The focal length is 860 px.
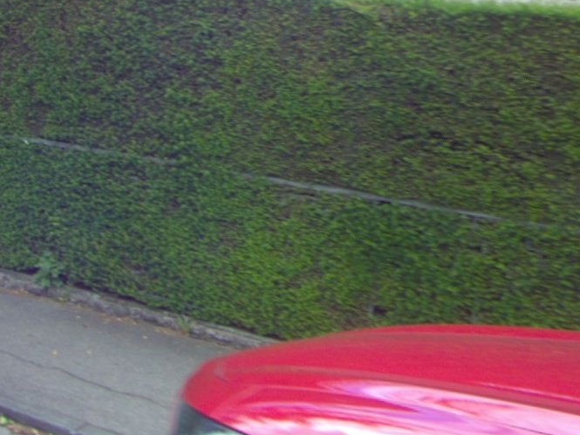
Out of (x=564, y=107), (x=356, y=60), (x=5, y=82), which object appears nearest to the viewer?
(x=564, y=107)

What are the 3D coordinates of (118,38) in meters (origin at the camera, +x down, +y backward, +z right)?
(-1.28, -6.29, -1.28)

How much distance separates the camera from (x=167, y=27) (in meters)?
6.13

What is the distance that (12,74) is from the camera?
6550 millimetres

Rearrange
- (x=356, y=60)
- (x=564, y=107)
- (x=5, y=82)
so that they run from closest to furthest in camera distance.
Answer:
1. (x=564, y=107)
2. (x=356, y=60)
3. (x=5, y=82)

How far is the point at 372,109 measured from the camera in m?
5.72

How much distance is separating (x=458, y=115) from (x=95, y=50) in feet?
8.63

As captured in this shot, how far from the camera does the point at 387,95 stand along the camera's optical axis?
223 inches

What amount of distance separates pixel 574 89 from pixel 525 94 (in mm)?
251

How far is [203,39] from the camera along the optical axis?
19.8 feet

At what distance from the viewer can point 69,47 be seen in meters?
6.40

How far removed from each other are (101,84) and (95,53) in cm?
24

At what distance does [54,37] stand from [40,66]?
0.25 meters

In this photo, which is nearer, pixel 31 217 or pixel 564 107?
pixel 564 107

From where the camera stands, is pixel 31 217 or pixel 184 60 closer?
pixel 184 60

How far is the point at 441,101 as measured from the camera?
18.3ft

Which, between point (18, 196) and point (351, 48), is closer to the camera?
point (351, 48)

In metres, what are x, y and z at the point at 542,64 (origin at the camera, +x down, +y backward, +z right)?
(-0.87, -5.39, 1.41)

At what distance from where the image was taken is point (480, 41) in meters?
5.48

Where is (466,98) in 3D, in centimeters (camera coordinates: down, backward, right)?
(-71, -554, 103)

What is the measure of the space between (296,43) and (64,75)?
1841mm

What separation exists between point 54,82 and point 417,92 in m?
2.71

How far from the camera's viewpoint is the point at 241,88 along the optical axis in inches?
235
